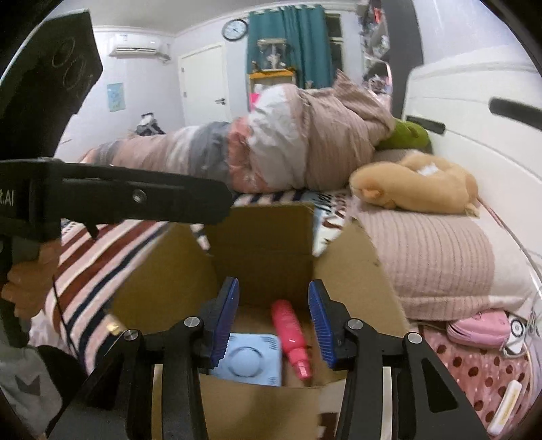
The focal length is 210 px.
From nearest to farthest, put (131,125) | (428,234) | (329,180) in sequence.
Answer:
(428,234), (329,180), (131,125)

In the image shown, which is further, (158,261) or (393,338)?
(158,261)

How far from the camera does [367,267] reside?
15.7 cm

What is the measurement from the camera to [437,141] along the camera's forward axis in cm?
61.7

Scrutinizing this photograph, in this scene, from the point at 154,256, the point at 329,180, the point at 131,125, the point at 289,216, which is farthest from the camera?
the point at 131,125

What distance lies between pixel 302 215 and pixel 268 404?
7.05 inches

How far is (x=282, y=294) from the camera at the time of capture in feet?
0.930

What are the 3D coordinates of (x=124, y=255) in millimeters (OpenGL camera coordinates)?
(-375, -63, -439)

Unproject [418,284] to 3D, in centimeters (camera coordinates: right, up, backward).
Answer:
(20.7, -7.5, -23.3)

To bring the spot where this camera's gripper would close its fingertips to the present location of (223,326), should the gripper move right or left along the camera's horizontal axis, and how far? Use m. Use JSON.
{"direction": "left", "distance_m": 0.021}

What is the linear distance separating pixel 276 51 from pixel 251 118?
2.438 meters

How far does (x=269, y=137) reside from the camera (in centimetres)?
54.2

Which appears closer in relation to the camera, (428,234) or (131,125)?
(428,234)

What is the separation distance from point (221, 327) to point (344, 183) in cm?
65.4

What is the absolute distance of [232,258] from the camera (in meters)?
0.259

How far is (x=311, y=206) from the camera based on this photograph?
212mm

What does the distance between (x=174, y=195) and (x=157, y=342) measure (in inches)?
2.34

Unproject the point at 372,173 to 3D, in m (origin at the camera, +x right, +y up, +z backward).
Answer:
(0.216, 0.122, -0.396)

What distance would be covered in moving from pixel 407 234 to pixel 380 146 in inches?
19.92

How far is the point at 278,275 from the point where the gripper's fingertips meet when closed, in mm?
138

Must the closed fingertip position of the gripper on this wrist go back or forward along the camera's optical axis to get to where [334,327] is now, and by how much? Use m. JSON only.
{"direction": "back", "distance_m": 0.054}

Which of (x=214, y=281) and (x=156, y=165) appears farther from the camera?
(x=156, y=165)

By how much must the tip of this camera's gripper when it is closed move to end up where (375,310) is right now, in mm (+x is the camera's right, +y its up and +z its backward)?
(73, -20, 2)

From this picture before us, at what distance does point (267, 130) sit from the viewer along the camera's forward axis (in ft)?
1.761

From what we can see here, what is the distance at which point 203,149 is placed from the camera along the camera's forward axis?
24.86 inches

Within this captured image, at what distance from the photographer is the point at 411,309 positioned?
23.4 centimetres
